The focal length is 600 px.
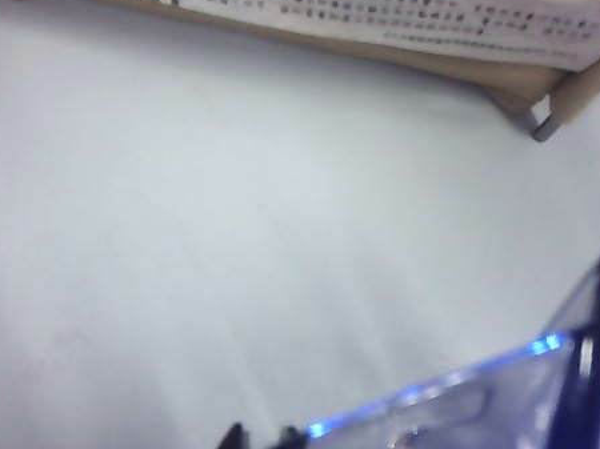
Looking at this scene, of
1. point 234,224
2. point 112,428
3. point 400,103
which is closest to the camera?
point 112,428

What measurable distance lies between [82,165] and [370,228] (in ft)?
0.281

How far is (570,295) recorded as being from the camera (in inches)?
7.26

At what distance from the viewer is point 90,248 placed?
169 mm

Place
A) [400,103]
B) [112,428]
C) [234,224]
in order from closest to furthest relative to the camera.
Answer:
[112,428], [234,224], [400,103]

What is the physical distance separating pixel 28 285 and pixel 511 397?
0.445ft

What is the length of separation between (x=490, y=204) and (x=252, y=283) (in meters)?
0.079

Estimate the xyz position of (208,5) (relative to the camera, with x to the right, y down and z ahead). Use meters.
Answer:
(-0.024, -0.059, 0.161)

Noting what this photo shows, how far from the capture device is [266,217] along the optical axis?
0.585 feet

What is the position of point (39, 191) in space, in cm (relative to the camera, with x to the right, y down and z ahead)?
(-7.3, -0.9, 17.2)

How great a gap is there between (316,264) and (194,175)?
45mm

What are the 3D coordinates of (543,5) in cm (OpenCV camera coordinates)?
(5.9, -5.3, 14.3)

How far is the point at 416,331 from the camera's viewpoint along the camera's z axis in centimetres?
17.3

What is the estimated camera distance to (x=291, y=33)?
0.565 ft

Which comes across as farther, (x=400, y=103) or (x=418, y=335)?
(x=400, y=103)

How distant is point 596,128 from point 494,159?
4.2 centimetres

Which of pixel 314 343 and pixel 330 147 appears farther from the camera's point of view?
pixel 330 147

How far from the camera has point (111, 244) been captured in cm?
17.0

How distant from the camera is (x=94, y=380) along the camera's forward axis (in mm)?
158

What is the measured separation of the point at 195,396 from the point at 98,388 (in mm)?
24

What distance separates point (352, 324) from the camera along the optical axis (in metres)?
0.171

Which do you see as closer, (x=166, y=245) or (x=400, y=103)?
(x=166, y=245)

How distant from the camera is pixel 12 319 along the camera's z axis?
0.160m
